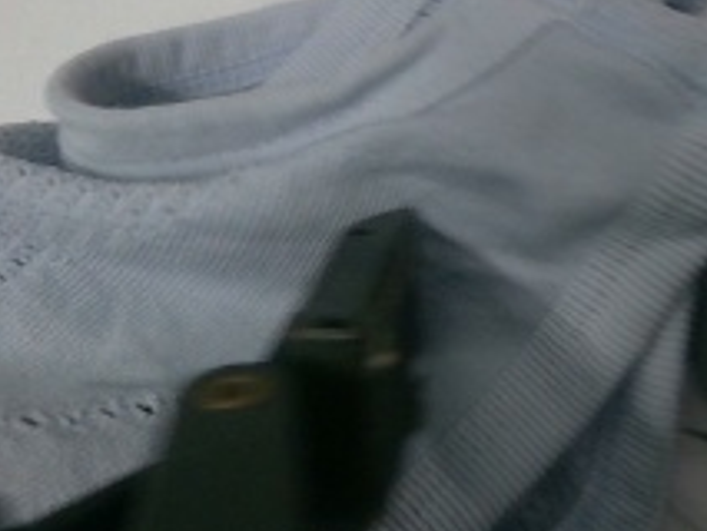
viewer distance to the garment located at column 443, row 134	3.7 inches
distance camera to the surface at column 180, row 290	4.5 inches
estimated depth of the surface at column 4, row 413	4.5 inches
